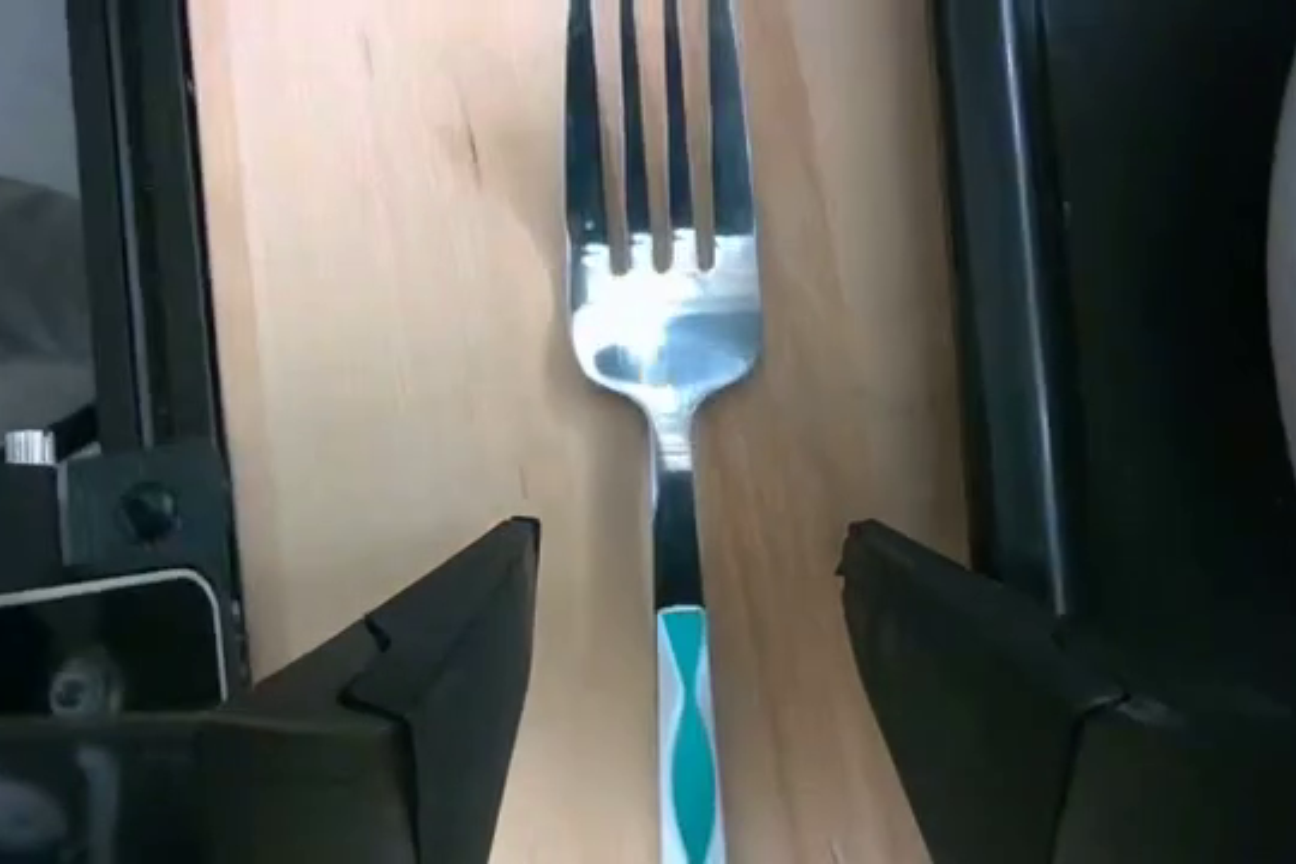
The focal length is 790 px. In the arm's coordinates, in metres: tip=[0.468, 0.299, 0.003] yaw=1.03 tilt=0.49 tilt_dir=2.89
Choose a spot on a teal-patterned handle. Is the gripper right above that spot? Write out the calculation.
Teal-patterned handle: pixel (690, 735)
Going straight down, the gripper lands at: (711, 561)
Offset right in the image ≈ -0.003 m
Offset up in the image ≈ -0.024 m
Image right, in the arm's axes = (cos(yaw), sin(yaw)) = (cos(1.03), sin(1.03)) = (0.515, 0.857)
Image up, in the arm's axes = (-sin(yaw), cos(yaw)) = (-0.857, 0.515)
Move = offset right × image right + offset up × image up = -0.003 × (0.515, 0.857) + (-0.024) × (-0.857, 0.515) = (0.019, -0.015) m
Target = tip + move = (0.468, 0.299) + (0.019, -0.015) = (0.487, 0.284) m
Length of the move = √(0.019² + (-0.015)²) = 0.024 m
Lined up (within 0.02 m)? 0.024 ≥ 0.02, so no
